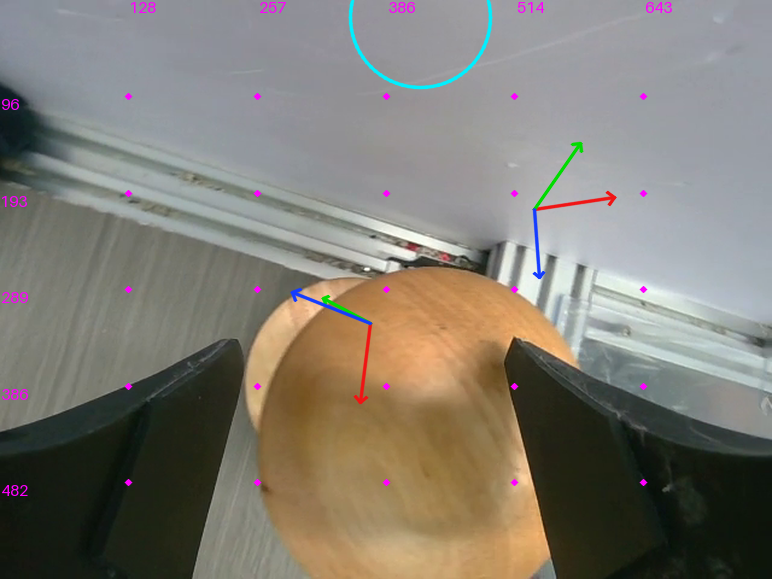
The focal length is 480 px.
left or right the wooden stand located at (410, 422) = right
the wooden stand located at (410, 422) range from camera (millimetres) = 144
